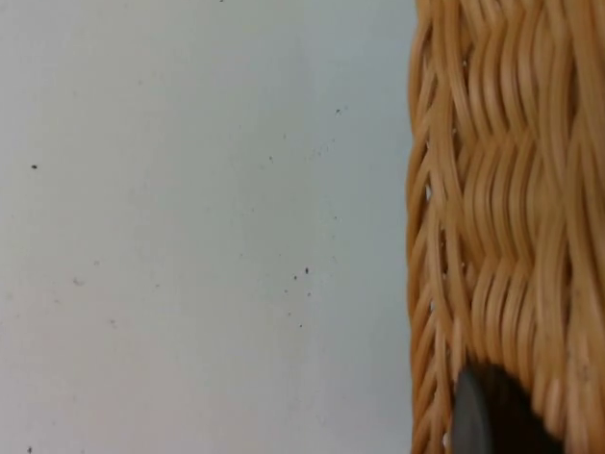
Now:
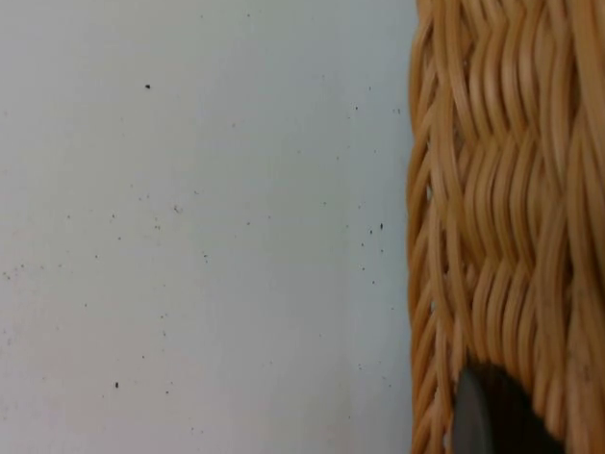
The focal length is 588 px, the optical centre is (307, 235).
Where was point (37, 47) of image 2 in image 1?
out of view
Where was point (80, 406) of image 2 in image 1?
out of view
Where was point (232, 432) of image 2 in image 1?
out of view
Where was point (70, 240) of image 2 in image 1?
out of view
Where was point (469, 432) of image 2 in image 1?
on the gripper
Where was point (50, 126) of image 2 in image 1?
out of view
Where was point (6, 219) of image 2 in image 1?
out of view
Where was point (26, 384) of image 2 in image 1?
out of view
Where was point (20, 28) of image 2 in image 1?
out of view
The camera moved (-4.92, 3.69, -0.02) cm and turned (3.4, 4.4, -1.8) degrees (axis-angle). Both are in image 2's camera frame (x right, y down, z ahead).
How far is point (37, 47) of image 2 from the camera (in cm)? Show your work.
Same point in image 1: out of view, so can't triangulate
Estimated depth ≈ 19.0 cm
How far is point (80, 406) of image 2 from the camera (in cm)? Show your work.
Same point in image 1: out of view, so can't triangulate
Estimated depth ≈ 20.0 cm
